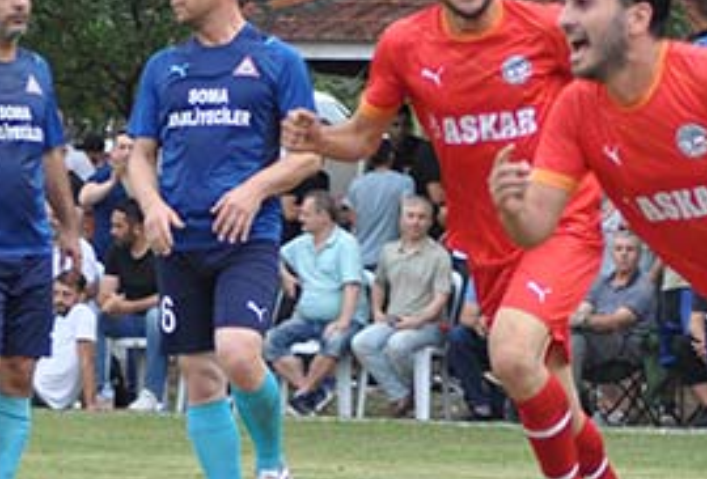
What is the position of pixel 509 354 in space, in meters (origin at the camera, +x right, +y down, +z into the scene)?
(0.49, 0.36, 10.37)

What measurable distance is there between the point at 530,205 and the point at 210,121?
320cm

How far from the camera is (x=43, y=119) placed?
13.3m

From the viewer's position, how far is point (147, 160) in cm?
1247

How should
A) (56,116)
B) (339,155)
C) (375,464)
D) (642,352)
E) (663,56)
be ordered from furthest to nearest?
(642,352)
(375,464)
(56,116)
(339,155)
(663,56)

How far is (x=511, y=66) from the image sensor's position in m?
11.2

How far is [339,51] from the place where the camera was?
30.8 meters

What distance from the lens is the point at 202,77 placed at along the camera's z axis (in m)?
12.4

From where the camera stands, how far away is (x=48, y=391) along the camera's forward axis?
975 inches

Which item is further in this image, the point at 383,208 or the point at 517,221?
the point at 383,208

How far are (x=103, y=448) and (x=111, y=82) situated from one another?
24.8 metres

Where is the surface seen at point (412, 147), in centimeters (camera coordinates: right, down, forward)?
(48, -75, 2689)

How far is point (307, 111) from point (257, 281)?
1.03 m

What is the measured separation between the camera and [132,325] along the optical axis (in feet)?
82.2

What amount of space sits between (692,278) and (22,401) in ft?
15.1

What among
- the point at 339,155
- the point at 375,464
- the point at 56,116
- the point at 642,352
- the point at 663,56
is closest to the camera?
the point at 663,56

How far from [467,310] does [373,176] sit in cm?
201

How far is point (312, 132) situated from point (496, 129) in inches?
26.8

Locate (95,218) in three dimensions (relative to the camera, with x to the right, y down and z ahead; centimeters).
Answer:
(-204, -17, 2586)

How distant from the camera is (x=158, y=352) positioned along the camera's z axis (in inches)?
957

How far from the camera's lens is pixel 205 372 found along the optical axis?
12638 millimetres

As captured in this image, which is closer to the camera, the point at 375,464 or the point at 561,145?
the point at 561,145

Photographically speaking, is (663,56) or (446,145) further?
(446,145)
